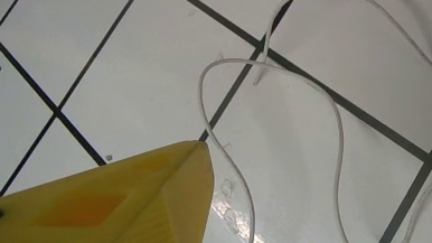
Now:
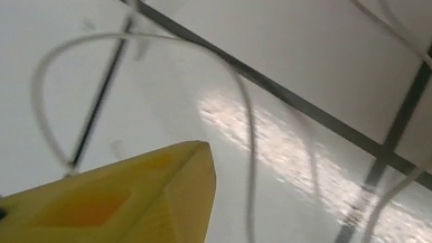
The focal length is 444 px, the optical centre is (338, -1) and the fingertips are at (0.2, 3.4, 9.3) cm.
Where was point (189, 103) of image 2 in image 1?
[289, 118]
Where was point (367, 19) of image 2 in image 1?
[426, 64]
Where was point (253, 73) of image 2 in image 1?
[341, 98]
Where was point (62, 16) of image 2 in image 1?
[203, 50]
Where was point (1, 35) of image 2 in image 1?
[152, 61]
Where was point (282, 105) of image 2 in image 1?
[358, 122]
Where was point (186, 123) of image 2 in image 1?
[284, 132]
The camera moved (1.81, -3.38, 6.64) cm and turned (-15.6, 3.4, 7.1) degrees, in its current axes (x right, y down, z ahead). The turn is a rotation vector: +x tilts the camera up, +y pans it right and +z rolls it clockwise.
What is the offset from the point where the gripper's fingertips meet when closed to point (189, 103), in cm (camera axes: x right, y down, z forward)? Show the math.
Same point in image 1: (289, 118)
Lens distortion: small
Without the rotation = (289, 118) rotated by (15.6, -3.4, -7.1) degrees = (272, 2)
Parallax in y = 2 - 103 = -101 px
Pixels from centre = 2 - (-1) = 3 px
Depth = (focal length × move down - pixels from centre × move ahead) / parallax = (444 × (-3.38) - 3 × 6.64) / (-101) = (-1500.72 - 19.92) / (-101) = -1520.64 / (-101) = 15.1 cm
Right of the camera = (x - centre x) × depth / focal length = (189 - 338) × 15.1 / 444 = -5.1 cm
Down from the camera = (y - centre y) × depth / focal length = (103 - (-1)) × 15.1 / 444 = 3.5 cm
Offset = (right, down, depth) - fingertips = (-5.1, 3.5, 15.1) - (0.2, 3.4, 9.3) = (-5.3, 0.1, 5.8) cm
Between the fingers? no
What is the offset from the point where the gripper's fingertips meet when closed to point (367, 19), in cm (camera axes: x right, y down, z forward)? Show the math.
Same point in image 1: (426, 64)
Lens distortion: small
Without the rotation = (426, 64) rotated by (15.6, -3.4, -7.1) degrees = (399, -67)
Parallax in y = -67 - 19 = -86 px
Pixels from centre = -67 - (-1) = -66 px
Depth = (focal length × move down - pixels from centre × move ahead) / parallax = (444 × (-3.38) - (-66) × 6.64) / (-86) = (-1500.72 - (-438.24)) / (-86) = -1062.48 / (-86) = 12.4 cm
Right of the camera = (x - centre x) × depth / focal length = (367 - 338) × 12.4 / 444 = 0.8 cm
Down from the camera = (y - centre y) × depth / focal length = (19 - (-1)) × 12.4 / 444 = 0.6 cm
Offset = (right, down, depth) - fingertips = (0.8, 0.6, 12.4) - (0.2, 3.4, 9.3) = (0.6, -2.8, 3.1) cm
Between the fingers? no
